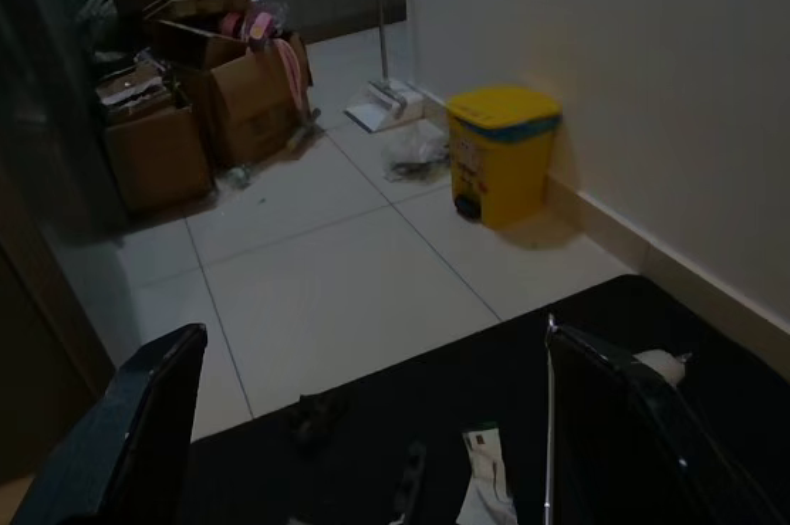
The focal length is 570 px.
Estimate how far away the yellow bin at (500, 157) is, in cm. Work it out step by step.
Real size ≈ 23.6 cm
Edges: (451, 161), (553, 153)
Apparent size = √((553 - 451)² + (161 - 153)²) = 102 px
Distance = focal length · real size / apparent size = 570 · 23.6 / 102 = 131.9 cm
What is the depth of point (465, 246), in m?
1.348
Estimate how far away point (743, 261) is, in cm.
97.3
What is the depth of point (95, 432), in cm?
7.4
